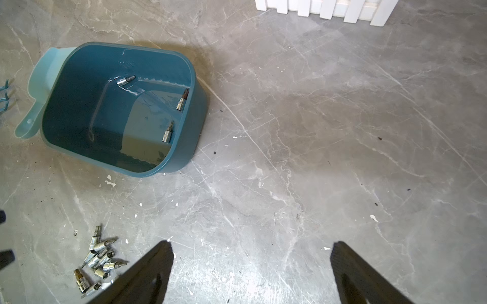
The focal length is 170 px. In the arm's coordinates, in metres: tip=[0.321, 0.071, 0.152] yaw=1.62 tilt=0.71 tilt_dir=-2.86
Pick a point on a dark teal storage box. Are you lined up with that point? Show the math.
Dark teal storage box: pixel (105, 122)
Where the gripper would land if lowered vertically: (269, 217)
Error right in the image ≈ -0.302 m
Error up in the image ≈ 0.149 m
Image right, in the arm's axes = (cos(yaw), sin(yaw)) = (cos(1.62), sin(1.62)) = (-0.049, 0.999)
Image up, in the arm's axes = (-sin(yaw), cos(yaw)) = (-0.999, -0.049)
Move = error right × image right + error up × image up = -0.302 × (-0.049, 0.999) + 0.149 × (-0.999, -0.049) = (-0.134, -0.309) m
Target = tip + move = (0.321, 0.071) + (-0.134, -0.309) = (0.187, -0.238) m
Length of the move = √((-0.134)² + (-0.309)²) = 0.337 m
Lined up (within 0.02 m)? 0.337 ≥ 0.02, so no
